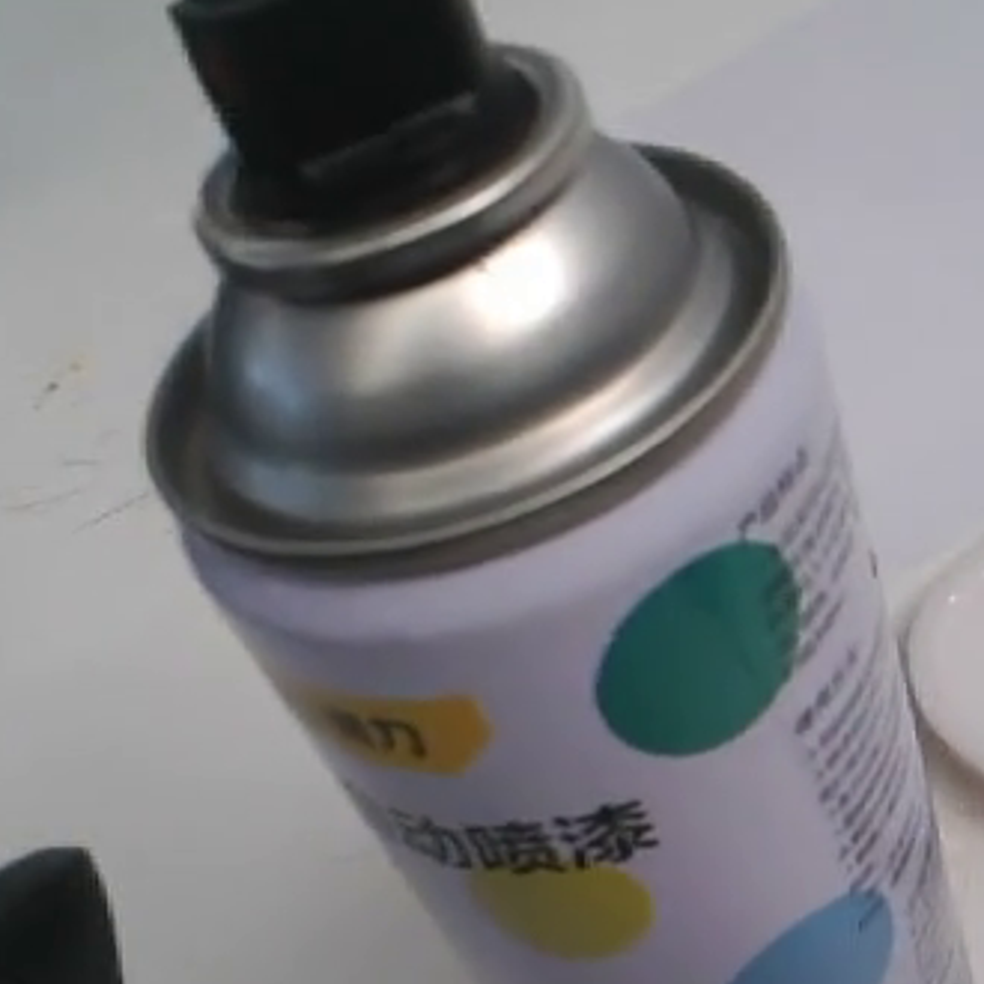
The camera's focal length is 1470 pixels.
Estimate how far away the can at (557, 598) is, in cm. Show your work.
Real size ≈ 5.5 cm
Opposite edges: (267, 671), (863, 522)
Size in the image = √((863 - 267)² + (671 - 522)²) = 614 px
Distance = focal length × real size / size in the image = 1470 × 5.5 / 614 = 13.2 cm
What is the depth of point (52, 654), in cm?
33.2
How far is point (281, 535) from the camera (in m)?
0.114
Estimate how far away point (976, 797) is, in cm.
24.1
